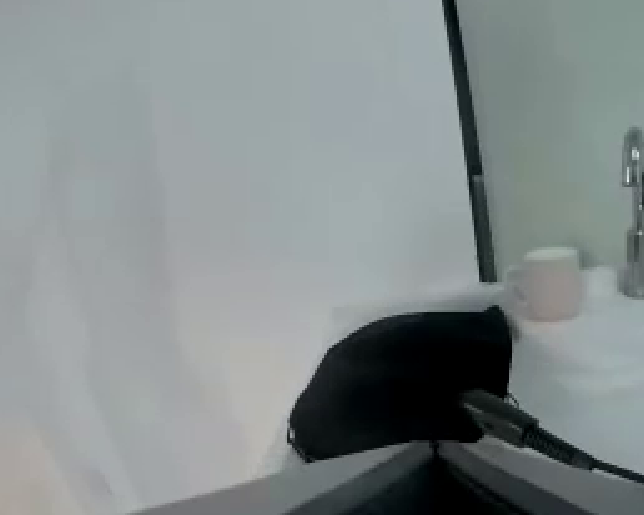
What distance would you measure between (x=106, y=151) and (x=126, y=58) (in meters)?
0.184

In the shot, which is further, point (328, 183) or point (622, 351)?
point (328, 183)

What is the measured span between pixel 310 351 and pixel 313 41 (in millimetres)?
522

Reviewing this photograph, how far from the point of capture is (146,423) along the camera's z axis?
82.6cm

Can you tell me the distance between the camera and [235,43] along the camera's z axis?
2.062ft

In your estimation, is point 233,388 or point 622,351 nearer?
point 622,351

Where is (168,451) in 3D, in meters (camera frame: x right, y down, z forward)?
(-0.366, 0.430, 0.821)

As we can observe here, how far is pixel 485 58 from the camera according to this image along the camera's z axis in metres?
0.585

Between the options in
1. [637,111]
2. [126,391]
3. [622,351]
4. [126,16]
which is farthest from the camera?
[126,391]

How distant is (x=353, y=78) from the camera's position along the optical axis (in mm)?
573

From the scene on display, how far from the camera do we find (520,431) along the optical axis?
0.856 feet

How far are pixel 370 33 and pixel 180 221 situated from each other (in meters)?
0.460

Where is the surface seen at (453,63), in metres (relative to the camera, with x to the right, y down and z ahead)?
(0.193, -0.311, 0.532)

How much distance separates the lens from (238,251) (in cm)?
67.5

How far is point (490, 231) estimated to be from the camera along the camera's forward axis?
621 mm

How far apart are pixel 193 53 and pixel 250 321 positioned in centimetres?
49.1

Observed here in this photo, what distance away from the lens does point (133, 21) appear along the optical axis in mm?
692
